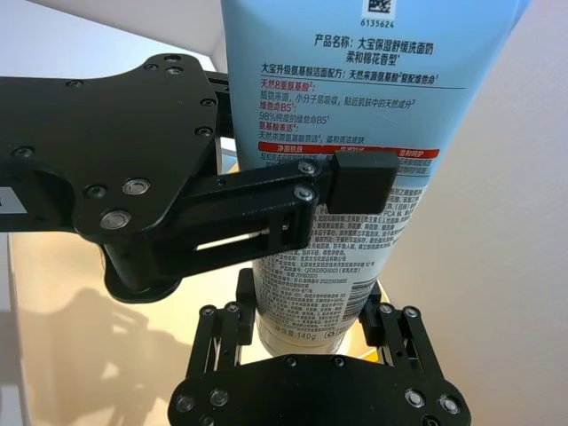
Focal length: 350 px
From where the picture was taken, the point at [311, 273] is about 125 millimeters away.
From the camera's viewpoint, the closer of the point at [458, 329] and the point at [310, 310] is the point at [310, 310].
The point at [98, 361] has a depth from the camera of 283 millimeters.
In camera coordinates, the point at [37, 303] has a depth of 284 millimeters.
